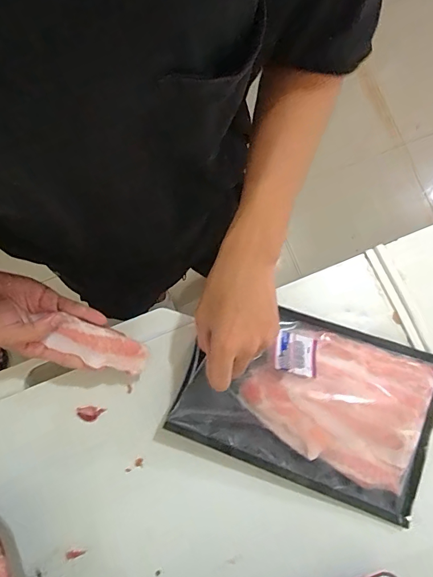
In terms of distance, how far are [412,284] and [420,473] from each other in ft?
0.746

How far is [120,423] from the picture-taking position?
0.495 metres

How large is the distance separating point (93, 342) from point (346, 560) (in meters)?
0.375

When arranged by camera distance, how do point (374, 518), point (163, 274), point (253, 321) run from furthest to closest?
point (163, 274), point (374, 518), point (253, 321)

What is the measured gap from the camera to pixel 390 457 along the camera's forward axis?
468 mm

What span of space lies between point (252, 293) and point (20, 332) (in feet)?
0.833

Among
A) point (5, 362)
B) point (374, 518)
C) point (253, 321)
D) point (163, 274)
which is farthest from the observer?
point (5, 362)

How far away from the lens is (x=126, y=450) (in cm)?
48.4

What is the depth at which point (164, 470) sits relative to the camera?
18.78 inches

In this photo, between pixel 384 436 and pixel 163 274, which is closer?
pixel 384 436

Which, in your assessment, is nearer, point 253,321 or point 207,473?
point 253,321

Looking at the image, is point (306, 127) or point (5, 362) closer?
point (306, 127)

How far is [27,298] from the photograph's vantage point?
464 millimetres

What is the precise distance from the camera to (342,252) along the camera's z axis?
156.5cm

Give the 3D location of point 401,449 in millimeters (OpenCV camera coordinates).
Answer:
(214, 186, 470)

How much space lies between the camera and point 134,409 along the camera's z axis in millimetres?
495

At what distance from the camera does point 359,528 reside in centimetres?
46.1

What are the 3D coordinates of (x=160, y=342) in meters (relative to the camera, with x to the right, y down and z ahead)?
(-0.071, 0.068, 0.513)

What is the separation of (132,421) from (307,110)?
0.395m

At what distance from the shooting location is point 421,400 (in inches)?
18.82

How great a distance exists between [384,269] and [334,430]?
0.704 ft

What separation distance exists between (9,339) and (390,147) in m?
1.642

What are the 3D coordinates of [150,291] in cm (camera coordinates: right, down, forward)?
(-11.9, 0.6, 73.8)
